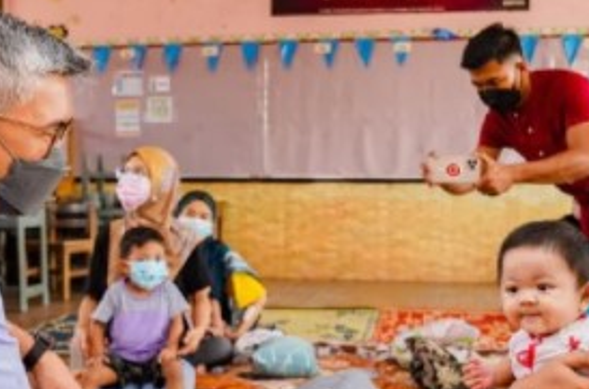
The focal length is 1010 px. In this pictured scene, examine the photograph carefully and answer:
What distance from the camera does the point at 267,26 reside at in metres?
9.55

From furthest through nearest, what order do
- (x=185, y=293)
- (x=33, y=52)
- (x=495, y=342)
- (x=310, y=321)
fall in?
(x=310, y=321)
(x=495, y=342)
(x=185, y=293)
(x=33, y=52)

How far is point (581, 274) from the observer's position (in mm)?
1822

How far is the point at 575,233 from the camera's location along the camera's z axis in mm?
1848

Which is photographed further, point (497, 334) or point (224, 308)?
point (497, 334)

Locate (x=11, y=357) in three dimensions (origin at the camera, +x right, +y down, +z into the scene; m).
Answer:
(-0.43, 0.25, 1.50)

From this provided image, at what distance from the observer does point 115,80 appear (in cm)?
979

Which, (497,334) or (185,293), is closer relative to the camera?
(185,293)

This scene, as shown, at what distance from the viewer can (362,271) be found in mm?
9466

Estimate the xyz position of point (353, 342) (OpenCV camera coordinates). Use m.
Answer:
(0.33, 0.83, 5.62)

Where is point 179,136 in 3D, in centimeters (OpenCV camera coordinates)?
(-110, -55, 972)

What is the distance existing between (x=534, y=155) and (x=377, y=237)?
5512mm

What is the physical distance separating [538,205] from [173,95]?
3.53 m

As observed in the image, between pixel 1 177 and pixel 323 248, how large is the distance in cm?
789

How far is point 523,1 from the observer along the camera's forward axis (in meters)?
9.10

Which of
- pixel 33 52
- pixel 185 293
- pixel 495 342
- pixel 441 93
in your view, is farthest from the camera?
pixel 441 93

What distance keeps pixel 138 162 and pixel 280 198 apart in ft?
17.5

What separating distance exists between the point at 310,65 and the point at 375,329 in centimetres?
390

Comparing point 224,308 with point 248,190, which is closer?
point 224,308

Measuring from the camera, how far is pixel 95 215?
8.22 meters

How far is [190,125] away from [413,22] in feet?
7.46

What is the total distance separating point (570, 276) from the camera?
1.80 meters

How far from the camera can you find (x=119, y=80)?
32.1ft
